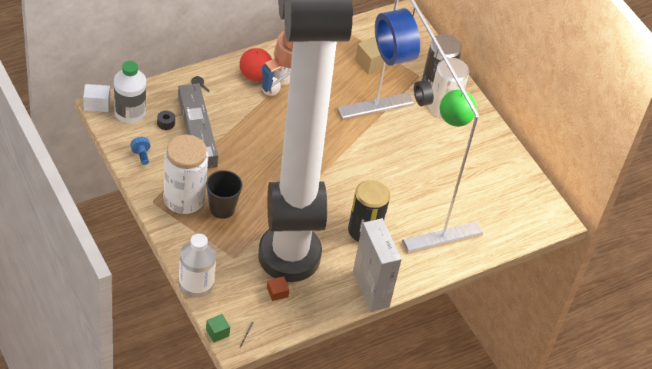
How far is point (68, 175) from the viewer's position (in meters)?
3.507

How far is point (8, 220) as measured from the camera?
8.787ft

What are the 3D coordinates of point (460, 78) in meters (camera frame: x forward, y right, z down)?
(2.905, 0.272, -0.213)

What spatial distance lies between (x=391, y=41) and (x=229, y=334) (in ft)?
2.107

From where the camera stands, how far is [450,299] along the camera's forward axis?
3.545 metres

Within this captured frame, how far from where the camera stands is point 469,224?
281.1 cm

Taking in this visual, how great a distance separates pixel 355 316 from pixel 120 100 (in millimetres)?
645

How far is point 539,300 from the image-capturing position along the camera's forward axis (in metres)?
3.144

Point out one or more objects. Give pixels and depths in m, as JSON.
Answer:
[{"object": "cup", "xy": [223, 193], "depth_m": 2.786}, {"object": "block", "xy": [96, 98], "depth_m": 2.876}]

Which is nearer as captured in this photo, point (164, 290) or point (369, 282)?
point (369, 282)

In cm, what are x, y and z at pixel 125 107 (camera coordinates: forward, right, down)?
(286.0, -39.7, -15.3)

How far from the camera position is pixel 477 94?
10.001 ft

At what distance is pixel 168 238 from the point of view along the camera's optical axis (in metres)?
2.729

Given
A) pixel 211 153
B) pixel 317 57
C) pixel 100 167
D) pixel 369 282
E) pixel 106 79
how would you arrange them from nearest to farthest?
1. pixel 317 57
2. pixel 369 282
3. pixel 211 153
4. pixel 106 79
5. pixel 100 167

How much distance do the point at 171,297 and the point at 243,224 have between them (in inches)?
29.55

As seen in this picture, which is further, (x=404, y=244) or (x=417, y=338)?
(x=417, y=338)

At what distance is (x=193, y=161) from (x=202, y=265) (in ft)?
0.667

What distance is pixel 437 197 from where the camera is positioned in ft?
9.390
